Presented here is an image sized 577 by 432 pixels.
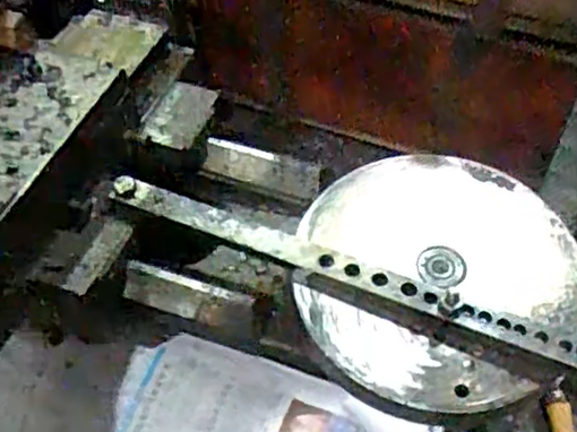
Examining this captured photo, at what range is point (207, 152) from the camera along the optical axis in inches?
20.79

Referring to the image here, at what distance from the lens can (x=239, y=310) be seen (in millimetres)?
453

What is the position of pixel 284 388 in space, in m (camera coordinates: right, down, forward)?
(-0.002, 0.123, 0.506)

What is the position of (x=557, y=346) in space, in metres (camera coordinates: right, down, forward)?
(0.155, 0.076, 0.397)

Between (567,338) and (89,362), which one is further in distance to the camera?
(89,362)

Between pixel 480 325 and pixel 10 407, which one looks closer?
pixel 480 325

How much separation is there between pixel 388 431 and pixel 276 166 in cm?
21.1

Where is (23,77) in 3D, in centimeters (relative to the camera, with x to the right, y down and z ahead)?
(-16.7, -8.8, 47.0)

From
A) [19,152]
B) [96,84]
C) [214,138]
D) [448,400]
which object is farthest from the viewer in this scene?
[214,138]

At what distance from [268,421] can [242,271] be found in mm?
106

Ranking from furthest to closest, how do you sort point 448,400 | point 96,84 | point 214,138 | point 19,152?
point 214,138 > point 96,84 > point 19,152 > point 448,400

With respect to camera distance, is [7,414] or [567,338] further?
[7,414]

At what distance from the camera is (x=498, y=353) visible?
0.41 meters

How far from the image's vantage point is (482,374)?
1.323 ft

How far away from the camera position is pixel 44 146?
17.06 inches

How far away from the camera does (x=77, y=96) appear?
0.46 metres

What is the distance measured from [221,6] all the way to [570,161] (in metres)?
0.37

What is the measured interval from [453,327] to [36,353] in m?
0.29

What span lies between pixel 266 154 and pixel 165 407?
0.20 meters

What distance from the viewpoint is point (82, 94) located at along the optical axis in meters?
0.47

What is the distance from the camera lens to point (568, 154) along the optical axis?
2.138ft

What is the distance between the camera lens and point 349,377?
15.96 inches

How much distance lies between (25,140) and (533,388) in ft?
1.09
